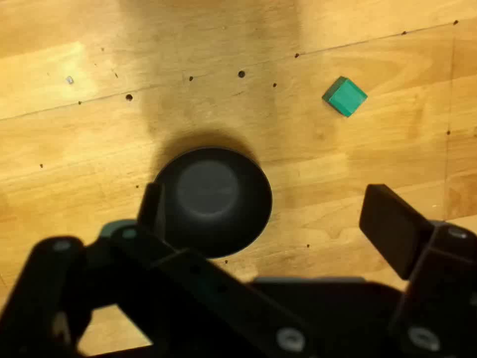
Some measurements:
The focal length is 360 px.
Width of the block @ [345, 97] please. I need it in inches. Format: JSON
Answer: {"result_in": 1.7}
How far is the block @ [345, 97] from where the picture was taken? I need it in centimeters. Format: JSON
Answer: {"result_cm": 44.8}
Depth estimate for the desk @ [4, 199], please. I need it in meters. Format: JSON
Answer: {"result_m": 0.497}
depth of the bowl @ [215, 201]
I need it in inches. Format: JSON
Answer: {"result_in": 19.8}
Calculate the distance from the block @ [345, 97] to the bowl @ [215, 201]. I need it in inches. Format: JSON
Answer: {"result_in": 8.3}
